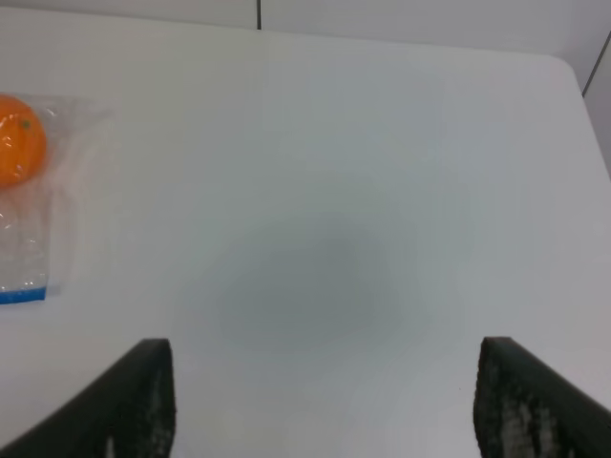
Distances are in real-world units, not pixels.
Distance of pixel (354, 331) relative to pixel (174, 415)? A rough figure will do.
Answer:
About 13 inches, straight-line.
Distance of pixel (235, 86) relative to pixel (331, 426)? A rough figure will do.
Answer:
About 15 inches, straight-line.
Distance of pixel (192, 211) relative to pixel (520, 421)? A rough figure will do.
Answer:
About 17 inches, straight-line.
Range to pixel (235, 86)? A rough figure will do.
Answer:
The camera is 25 inches from pixel (235, 86).
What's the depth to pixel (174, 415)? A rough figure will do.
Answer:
I'd estimate 5 inches.
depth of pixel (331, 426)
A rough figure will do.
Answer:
About 15 inches from the camera.
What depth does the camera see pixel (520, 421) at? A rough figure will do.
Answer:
4 inches or so.
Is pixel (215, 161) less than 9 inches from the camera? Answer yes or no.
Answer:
no
